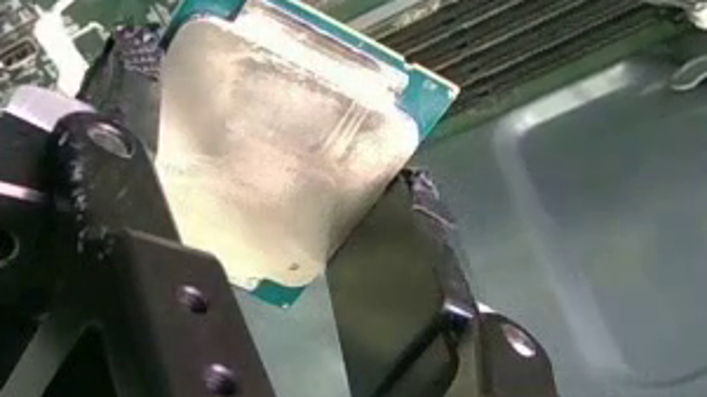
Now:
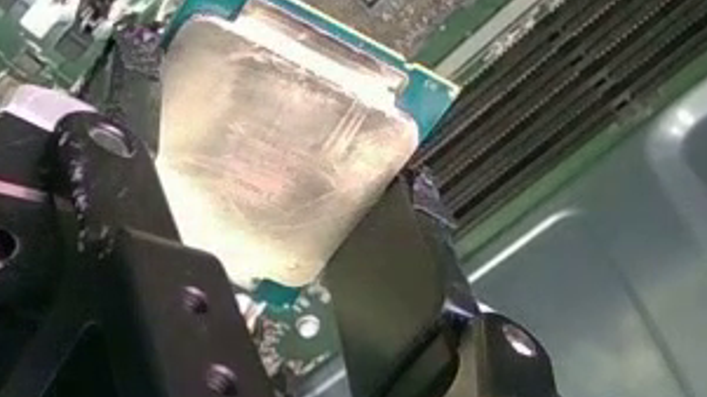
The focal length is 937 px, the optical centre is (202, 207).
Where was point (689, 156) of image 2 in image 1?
[523, 151]
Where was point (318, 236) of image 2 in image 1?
moved
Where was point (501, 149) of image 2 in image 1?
hidden
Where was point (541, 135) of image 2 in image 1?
hidden
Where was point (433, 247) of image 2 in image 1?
on the gripper
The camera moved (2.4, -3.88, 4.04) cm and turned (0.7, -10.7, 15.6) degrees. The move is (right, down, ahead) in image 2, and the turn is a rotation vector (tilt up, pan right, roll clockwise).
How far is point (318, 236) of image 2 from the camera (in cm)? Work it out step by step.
Same point in image 1: it moved, so can't triangulate
Estimated depth ≈ 15.6 cm
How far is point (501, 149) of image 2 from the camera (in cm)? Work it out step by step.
Same point in image 1: hidden, so can't triangulate
Estimated depth ≈ 26.3 cm
